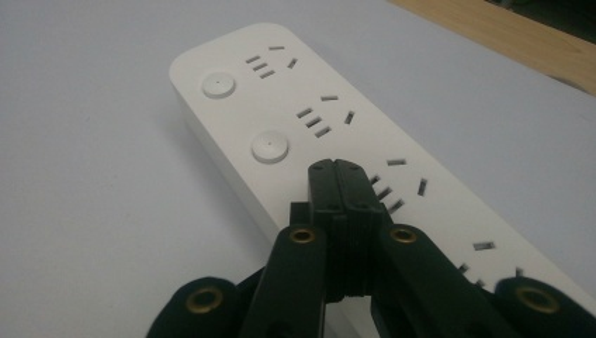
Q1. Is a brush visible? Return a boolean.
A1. false

Q2. is the white power strip at (331, 127) further away than 25 centimetres from cam
Return a boolean. If it isn't there, say None.
A2. false

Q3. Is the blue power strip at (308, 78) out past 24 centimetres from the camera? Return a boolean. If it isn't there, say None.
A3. None

